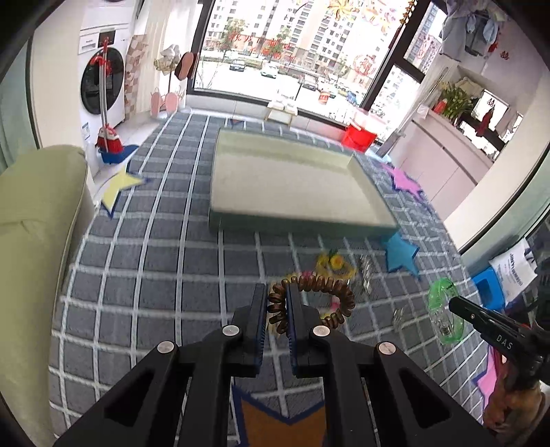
real distance the shallow pale green tray @ (296, 224) to the spot at (417, 362)	25 cm
the shallow pale green tray @ (296, 224) observed depth	25 cm
depth separation the spot at (311, 345) to the spot at (410, 195)	41 cm
distance camera to the spot at (417, 362)	20 cm
depth of the spot at (232, 96)	164 cm
the spot at (232, 96) to the spot at (311, 345) dist	211 cm
